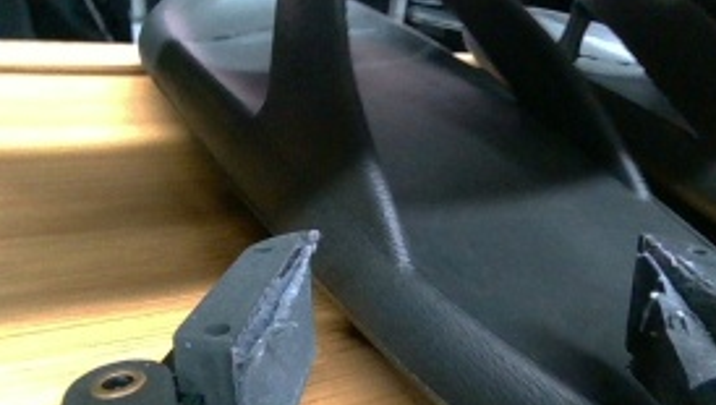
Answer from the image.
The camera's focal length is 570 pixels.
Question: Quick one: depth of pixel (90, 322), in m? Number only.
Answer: 0.131

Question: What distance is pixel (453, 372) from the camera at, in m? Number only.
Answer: 0.107

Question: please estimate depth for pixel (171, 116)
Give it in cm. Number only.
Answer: 21.5

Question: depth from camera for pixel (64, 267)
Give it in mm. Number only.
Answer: 144

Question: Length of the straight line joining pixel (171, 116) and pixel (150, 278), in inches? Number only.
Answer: 3.4

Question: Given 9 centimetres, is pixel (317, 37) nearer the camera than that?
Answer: No

